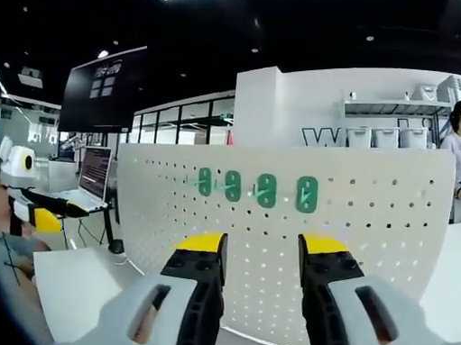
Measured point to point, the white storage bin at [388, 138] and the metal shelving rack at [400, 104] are 49.7 cm apart.
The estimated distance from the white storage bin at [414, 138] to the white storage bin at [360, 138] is 68.6 cm.
